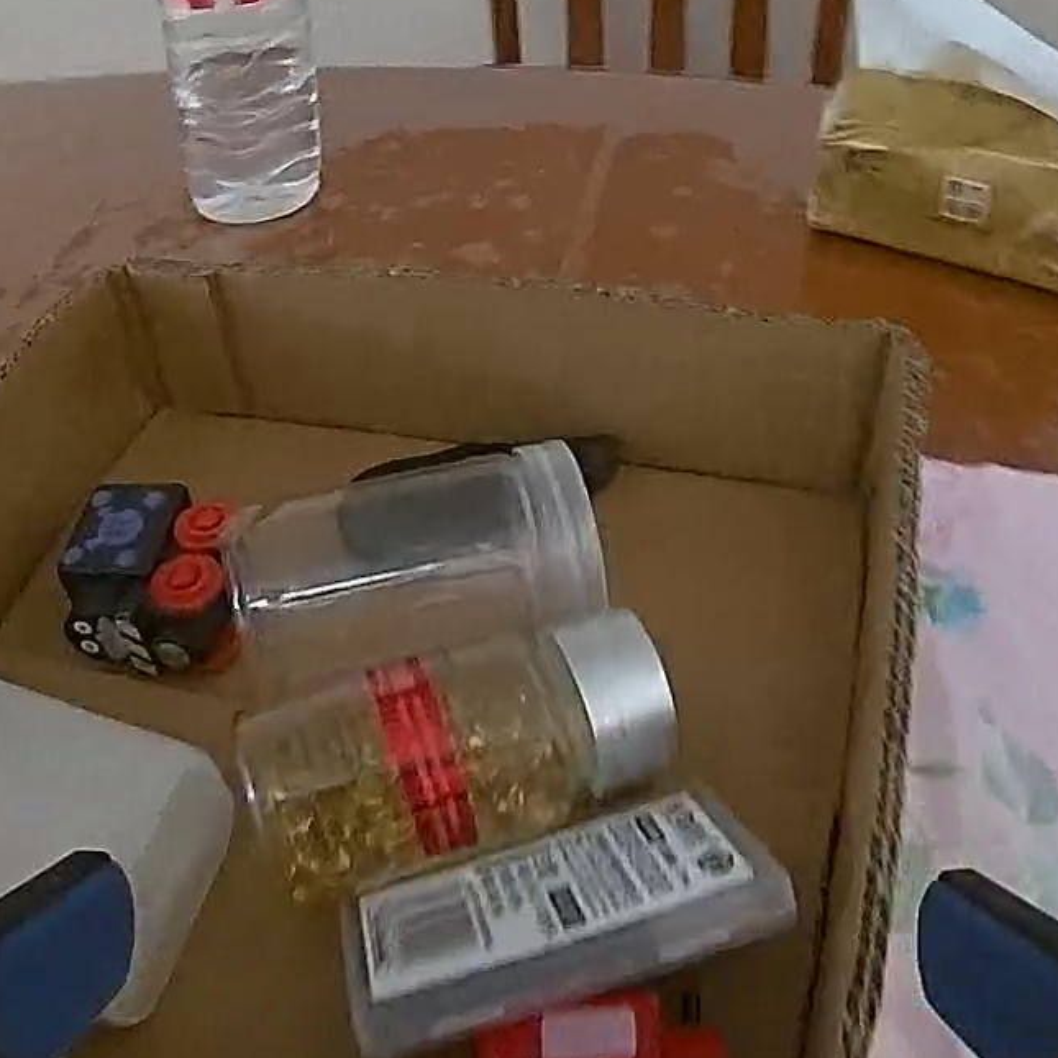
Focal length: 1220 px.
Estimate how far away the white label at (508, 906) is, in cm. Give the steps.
Real size ≈ 7.7 cm
Edges: (365, 954), (723, 836)
Apparent size = √((723 − 365)² + (954 − 836)²) = 377 px
Depth = focal length × real size ÷ apparent size = 1220 × 7.7 ÷ 377 = 24.9 cm
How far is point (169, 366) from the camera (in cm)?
39.1
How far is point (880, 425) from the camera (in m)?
0.332
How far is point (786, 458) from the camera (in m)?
0.362
